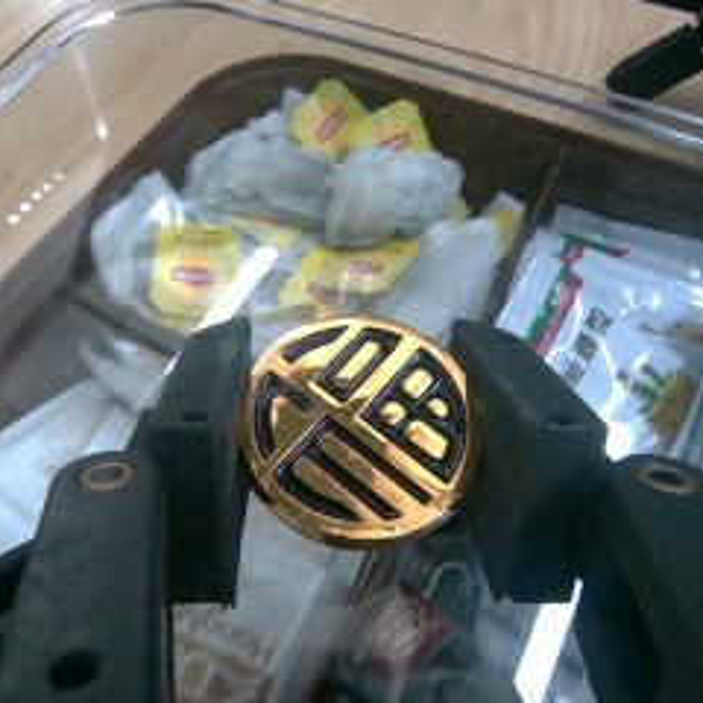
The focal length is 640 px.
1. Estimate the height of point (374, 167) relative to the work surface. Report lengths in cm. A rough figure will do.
6
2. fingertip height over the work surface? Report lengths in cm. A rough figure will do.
10
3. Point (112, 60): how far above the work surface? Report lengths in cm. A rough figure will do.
0
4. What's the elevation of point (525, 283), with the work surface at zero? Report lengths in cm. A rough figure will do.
6
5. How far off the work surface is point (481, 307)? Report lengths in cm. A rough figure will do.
5
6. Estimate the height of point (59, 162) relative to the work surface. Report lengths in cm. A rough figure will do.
0
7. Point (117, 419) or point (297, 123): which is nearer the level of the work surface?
point (117, 419)
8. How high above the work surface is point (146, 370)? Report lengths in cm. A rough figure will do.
5
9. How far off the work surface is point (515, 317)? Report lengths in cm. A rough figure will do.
6
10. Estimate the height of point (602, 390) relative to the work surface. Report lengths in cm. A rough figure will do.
5
